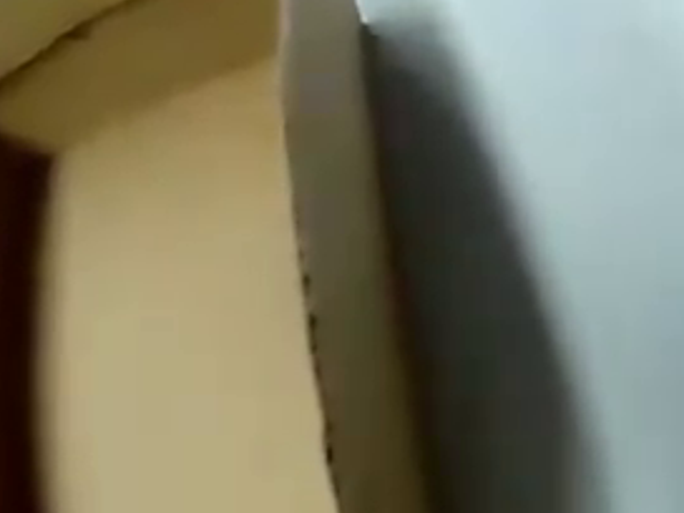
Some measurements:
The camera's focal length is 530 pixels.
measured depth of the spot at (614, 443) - 108 millimetres
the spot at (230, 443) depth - 136 millimetres
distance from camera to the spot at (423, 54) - 167 millimetres
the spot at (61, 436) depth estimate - 156 millimetres
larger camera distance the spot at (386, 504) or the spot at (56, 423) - the spot at (56, 423)
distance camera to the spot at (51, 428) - 159 millimetres
